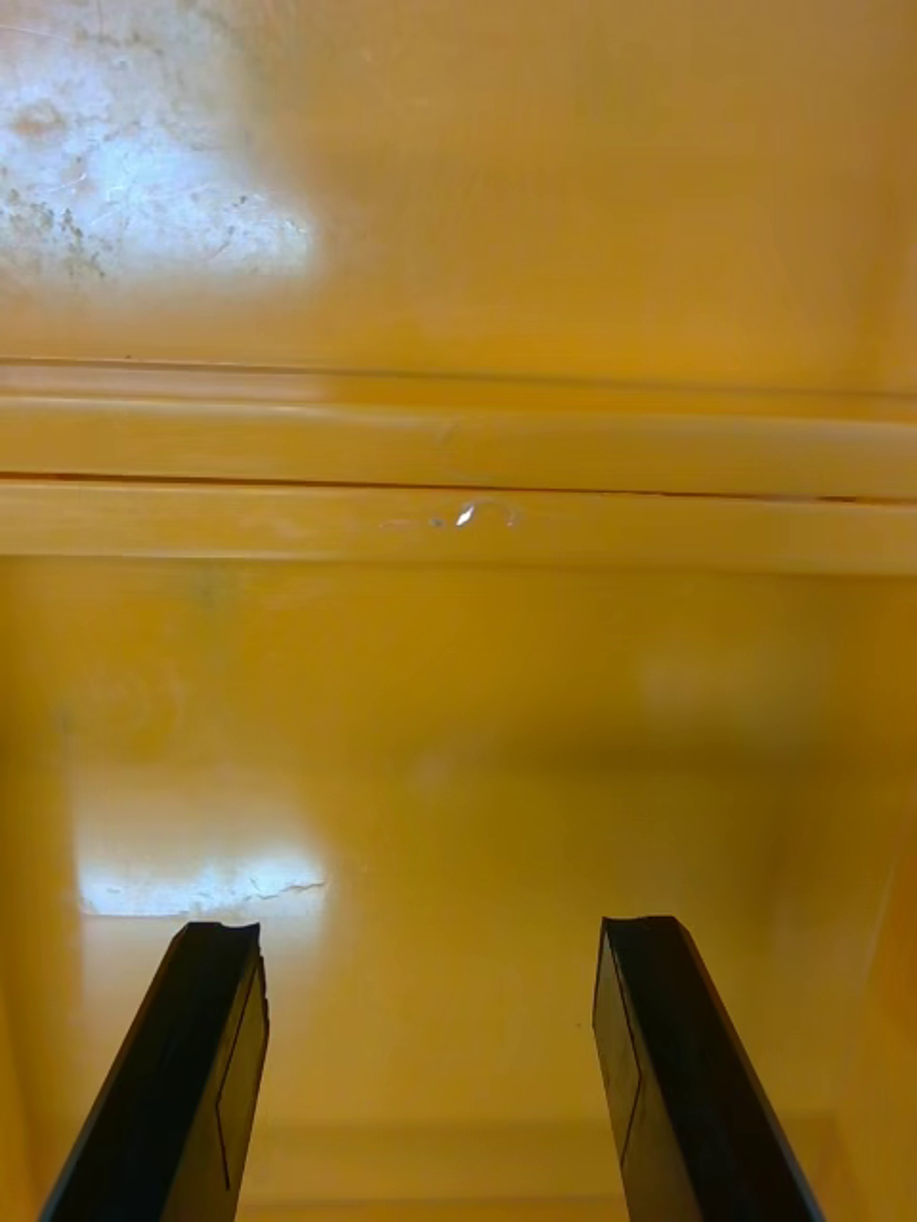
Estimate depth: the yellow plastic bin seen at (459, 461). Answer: 14.4 cm
